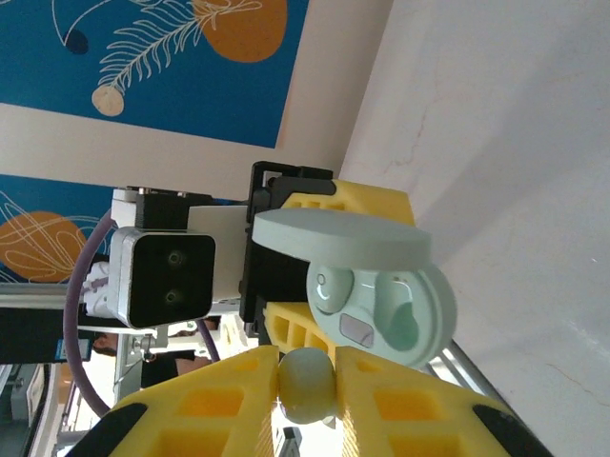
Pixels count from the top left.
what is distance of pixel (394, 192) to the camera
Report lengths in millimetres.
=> About 152 mm
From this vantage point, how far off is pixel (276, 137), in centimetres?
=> About 74.8 cm
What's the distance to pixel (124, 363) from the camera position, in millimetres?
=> About 932 mm
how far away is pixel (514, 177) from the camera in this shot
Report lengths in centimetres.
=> About 39.0 cm
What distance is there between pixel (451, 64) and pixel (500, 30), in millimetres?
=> About 75 mm
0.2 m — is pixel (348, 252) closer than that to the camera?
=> Yep
